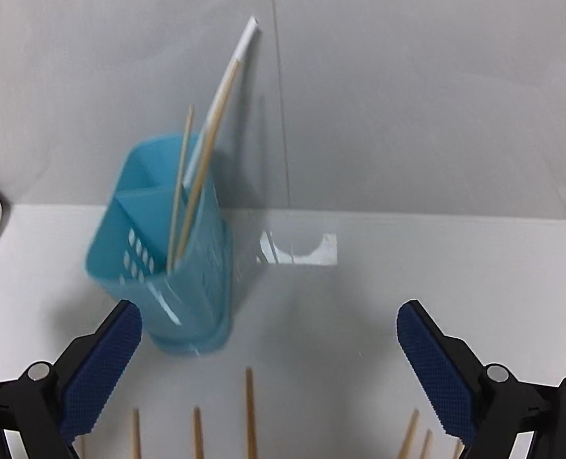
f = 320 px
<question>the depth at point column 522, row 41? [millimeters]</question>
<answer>185 mm</answer>
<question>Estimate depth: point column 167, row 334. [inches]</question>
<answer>9.6 in</answer>
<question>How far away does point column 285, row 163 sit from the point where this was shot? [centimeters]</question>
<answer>32.3 cm</answer>
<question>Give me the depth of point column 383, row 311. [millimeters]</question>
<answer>290 mm</answer>
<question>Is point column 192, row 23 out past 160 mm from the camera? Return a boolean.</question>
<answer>True</answer>
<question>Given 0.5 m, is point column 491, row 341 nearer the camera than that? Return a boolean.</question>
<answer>True</answer>
